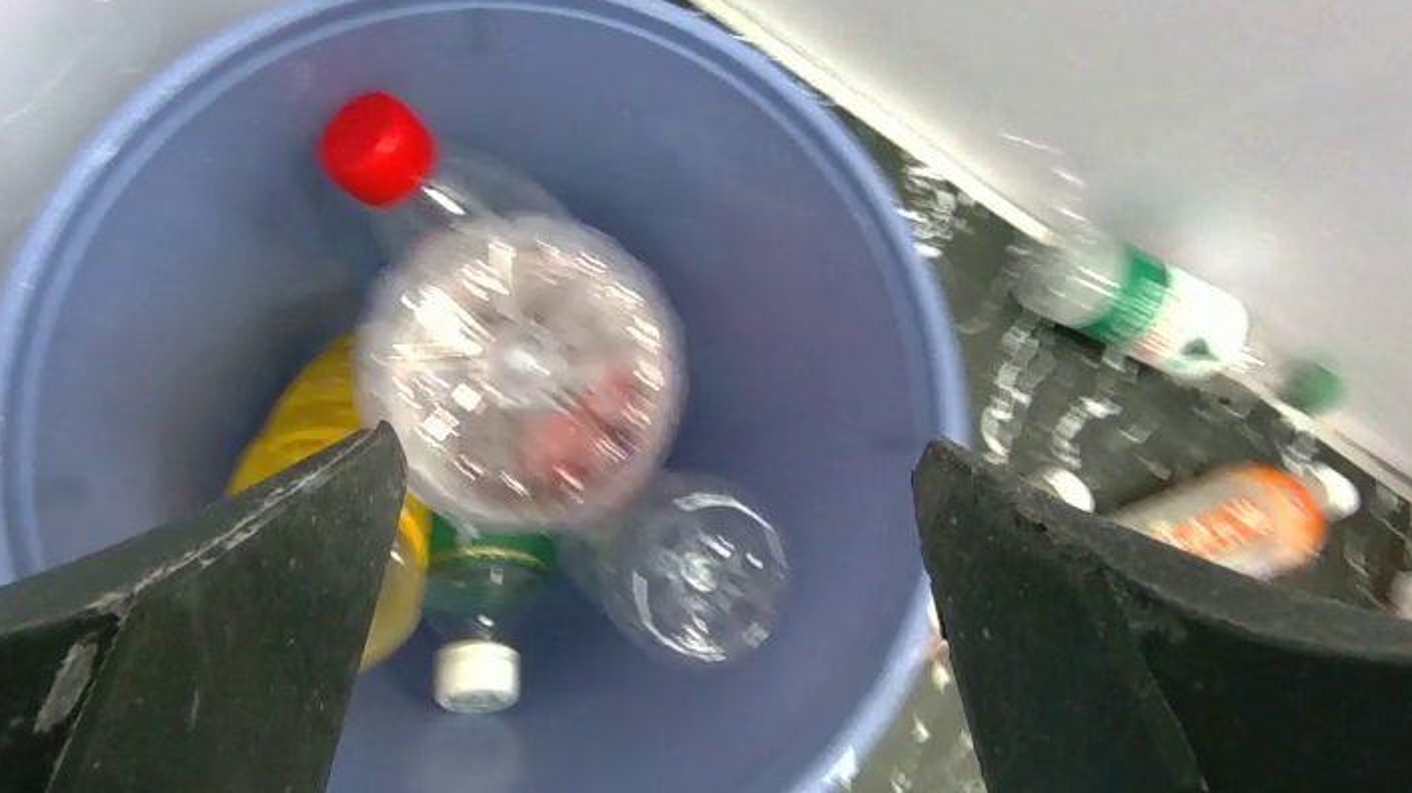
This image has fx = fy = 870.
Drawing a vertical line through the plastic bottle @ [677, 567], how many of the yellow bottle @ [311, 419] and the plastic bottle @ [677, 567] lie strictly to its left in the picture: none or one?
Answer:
one
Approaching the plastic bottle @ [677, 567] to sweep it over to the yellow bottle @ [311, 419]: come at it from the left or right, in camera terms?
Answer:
right
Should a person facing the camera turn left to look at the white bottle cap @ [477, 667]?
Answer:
no
